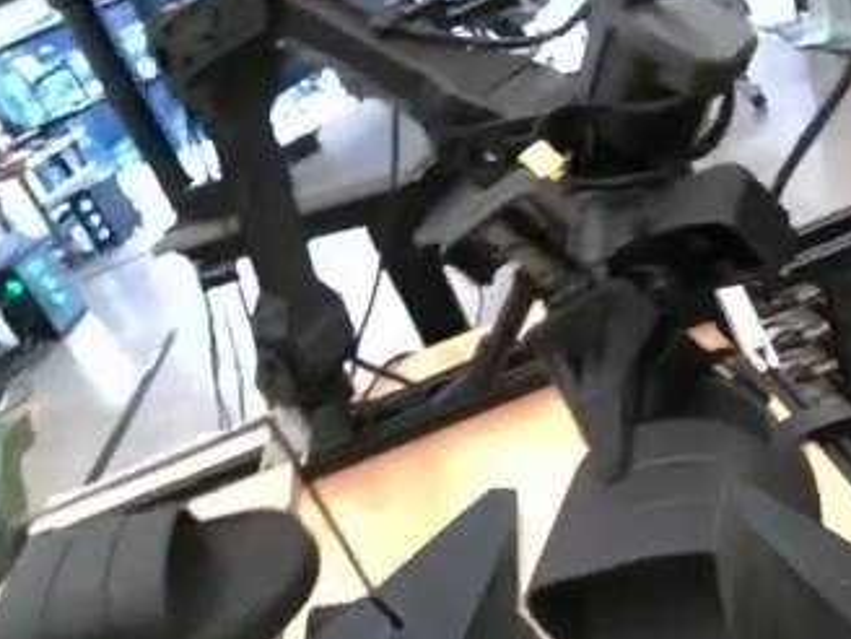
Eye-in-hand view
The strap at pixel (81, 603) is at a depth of 14.6 inches.
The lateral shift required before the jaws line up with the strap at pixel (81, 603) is 8.4 inches left.
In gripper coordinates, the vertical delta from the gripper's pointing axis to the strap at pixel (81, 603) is 6.7 inches down.
